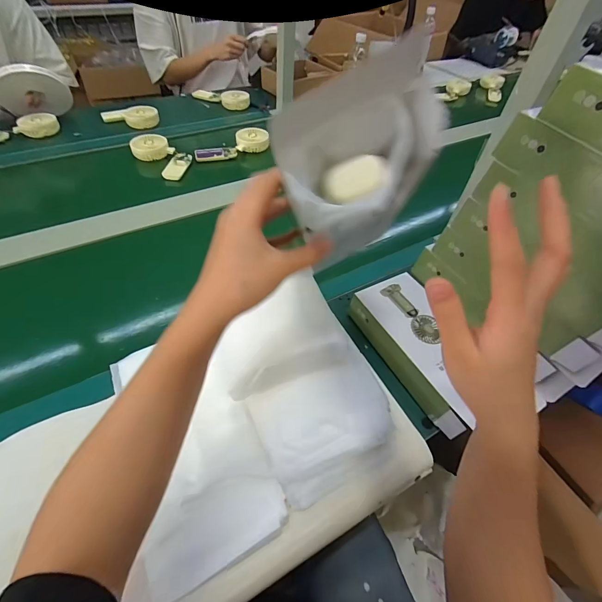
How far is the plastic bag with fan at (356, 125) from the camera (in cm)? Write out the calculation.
Edges: (426, 27), (315, 269)
True size ~ 18.8 cm
Size in the image = sqrt((426 - 315)**2 + (269 - 27)**2) = 266 px
Focal length ~ 330 px
Depth = focal length * true size / size in the image = 330 * 18.8 / 266 = 23.3 cm
